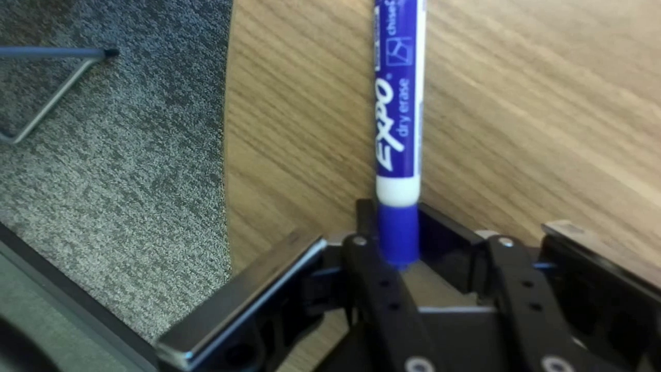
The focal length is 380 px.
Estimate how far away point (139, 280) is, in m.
1.151
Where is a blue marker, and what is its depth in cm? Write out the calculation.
Position in the image: (400, 123)
Edge pixels: (376, 134), (421, 134)
Size in pixels = 421 - 376 = 45 px
Actual size ~ 1.8 cm
Distance = focal length * actual size / size in pixels = 380 * 1.8 / 45 = 15.2 cm
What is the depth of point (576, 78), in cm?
13.7
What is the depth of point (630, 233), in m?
0.147
